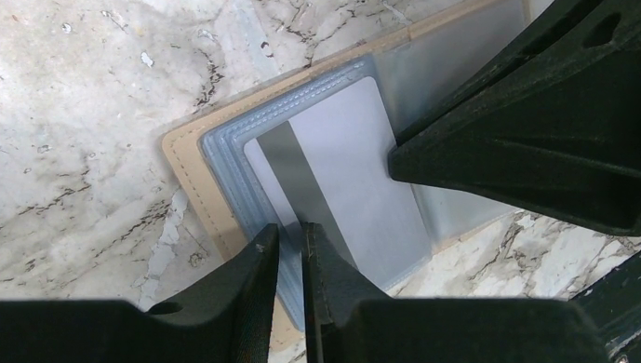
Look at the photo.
1. Is the grey credit card at <349, 167> nearer than 300 mm to the camera or not? (yes/no)
yes
2. Is the spot at pixel <198, 91> nearer than 200 mm to the camera or not? (yes/no)
yes
3. Is the spot at pixel <568, 75> nearer than 210 mm to the camera or not? (yes/no)
yes
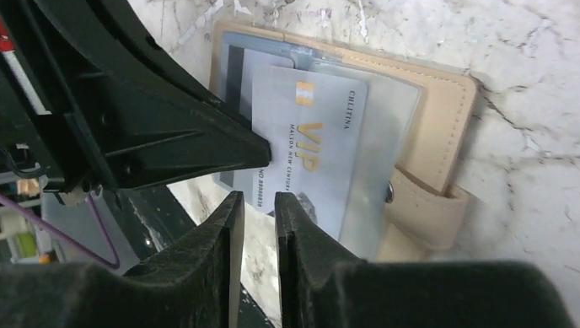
4. Is the marble desk at <550, 32> nearer than 210 mm to the camera or not? (yes/no)
yes
5. Is the silver VIP card at <314, 134> nearer than 100 mm to the camera or not? (yes/no)
no
6. Is the spot at pixel <427, 133> nearer than 270 mm to the camera or not? (yes/no)
yes
